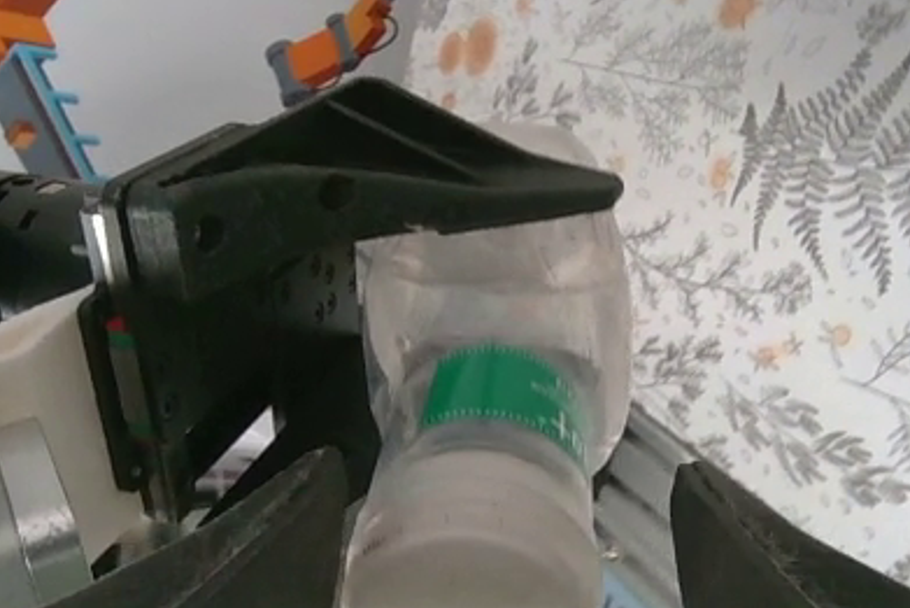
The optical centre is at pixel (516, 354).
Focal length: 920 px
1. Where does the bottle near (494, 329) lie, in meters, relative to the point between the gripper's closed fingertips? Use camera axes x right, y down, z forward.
[-0.003, -0.025, 0.046]
